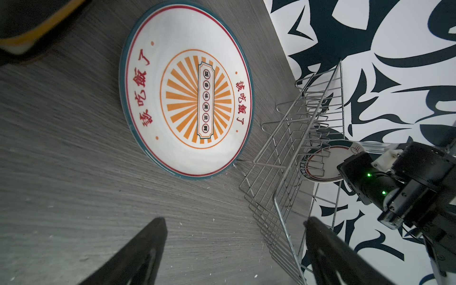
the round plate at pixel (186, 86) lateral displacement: left 59 mm
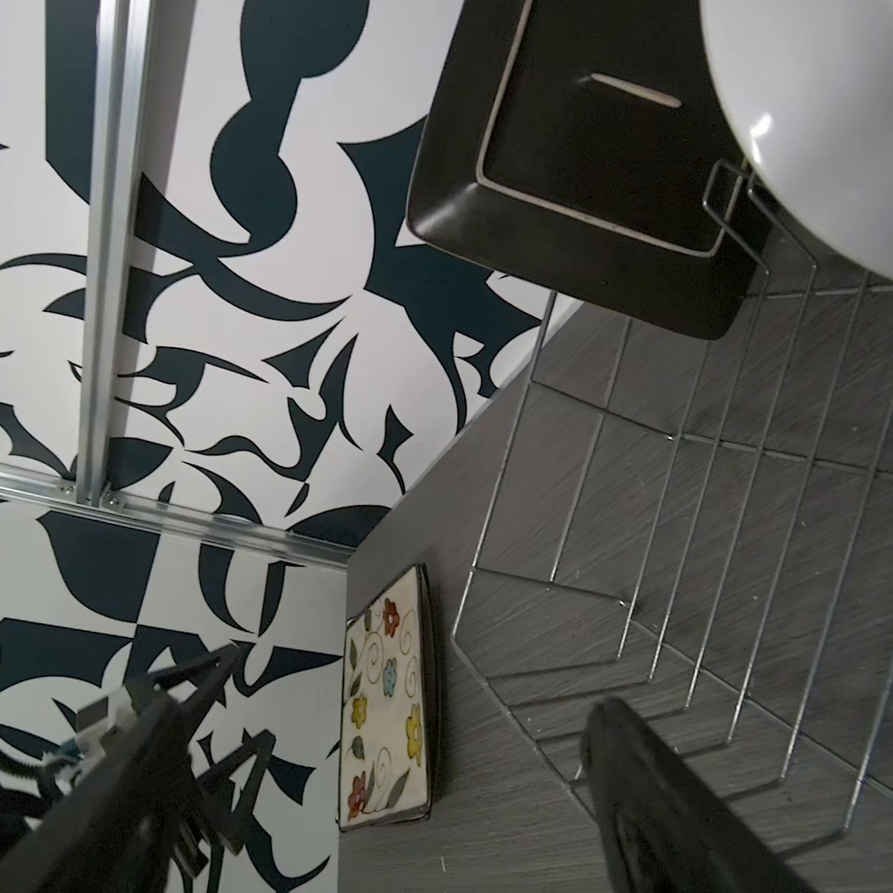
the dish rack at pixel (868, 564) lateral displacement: right 223 mm
